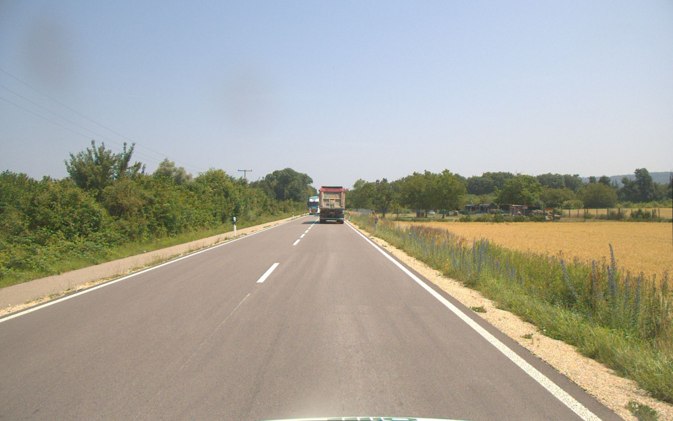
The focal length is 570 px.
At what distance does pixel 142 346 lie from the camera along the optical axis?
638cm

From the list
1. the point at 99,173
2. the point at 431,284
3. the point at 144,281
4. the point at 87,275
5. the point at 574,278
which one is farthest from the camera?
the point at 99,173

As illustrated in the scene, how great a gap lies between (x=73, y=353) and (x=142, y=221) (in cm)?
2010

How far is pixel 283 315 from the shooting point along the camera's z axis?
8.20 meters

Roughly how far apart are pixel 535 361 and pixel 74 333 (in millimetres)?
5629

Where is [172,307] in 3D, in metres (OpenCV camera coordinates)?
(-2.70, 1.52, 9.02)

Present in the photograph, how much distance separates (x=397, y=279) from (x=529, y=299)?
3.60 m

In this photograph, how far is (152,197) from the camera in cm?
2775

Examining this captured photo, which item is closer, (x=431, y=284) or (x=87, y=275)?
(x=431, y=284)

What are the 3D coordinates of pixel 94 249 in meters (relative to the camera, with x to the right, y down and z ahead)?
(-9.37, 1.52, 21.43)

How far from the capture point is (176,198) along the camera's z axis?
110 feet

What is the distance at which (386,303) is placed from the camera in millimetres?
9177

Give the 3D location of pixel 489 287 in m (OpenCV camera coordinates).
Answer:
(2.85, 1.48, 10.92)

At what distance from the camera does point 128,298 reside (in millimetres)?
10429

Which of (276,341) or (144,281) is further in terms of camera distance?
(144,281)

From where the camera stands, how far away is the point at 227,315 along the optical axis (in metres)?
8.20

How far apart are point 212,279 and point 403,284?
4216mm

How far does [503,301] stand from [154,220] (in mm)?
24651

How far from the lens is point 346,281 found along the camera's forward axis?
11.9m

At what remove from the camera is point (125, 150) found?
4027 centimetres

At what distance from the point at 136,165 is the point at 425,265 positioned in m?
28.8

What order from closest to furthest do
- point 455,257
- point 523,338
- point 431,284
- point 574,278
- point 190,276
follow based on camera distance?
point 523,338 → point 574,278 → point 431,284 → point 190,276 → point 455,257

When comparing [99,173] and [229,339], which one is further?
[99,173]
